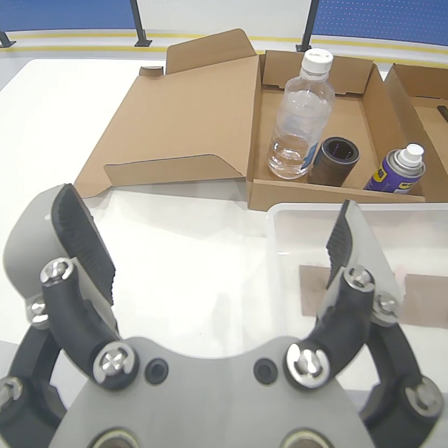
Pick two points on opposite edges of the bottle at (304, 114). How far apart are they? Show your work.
Physical span ≈ 5.9 cm
Edges: (279, 107), (327, 121)
Span in the image = sqrt((327 - 279)^2 + (121 - 107)^2) = 50 px
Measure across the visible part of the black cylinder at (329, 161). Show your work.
Physical span ≈ 4.7 cm
Edges: (316, 155), (349, 171)
Span in the image = sqrt((349 - 316)^2 + (171 - 155)^2) = 37 px
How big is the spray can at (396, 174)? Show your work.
Physical span ≈ 6.4 cm
Edges: (383, 191), (420, 145)
Span in the image = sqrt((420 - 383)^2 + (191 - 145)^2) = 59 px
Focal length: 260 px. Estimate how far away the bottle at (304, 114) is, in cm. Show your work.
Depth = focal length * physical span / span in the image = 260 * 5.9 / 50 = 30.7 cm
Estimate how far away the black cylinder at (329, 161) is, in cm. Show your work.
Depth = focal length * physical span / span in the image = 260 * 4.7 / 37 = 33.0 cm
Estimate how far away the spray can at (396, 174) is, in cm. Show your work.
Depth = focal length * physical span / span in the image = 260 * 6.4 / 59 = 28.2 cm
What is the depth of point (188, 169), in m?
0.328
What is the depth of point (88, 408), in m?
0.054
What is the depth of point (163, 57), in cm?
224.3
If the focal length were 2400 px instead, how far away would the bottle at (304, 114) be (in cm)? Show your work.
Depth = focal length * physical span / span in the image = 2400 * 5.9 / 50 = 283.2 cm
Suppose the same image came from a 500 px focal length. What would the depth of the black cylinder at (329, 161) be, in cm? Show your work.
Depth = focal length * physical span / span in the image = 500 * 4.7 / 37 = 63.5 cm
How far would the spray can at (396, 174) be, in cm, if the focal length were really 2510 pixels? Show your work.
Depth = focal length * physical span / span in the image = 2510 * 6.4 / 59 = 272.3 cm
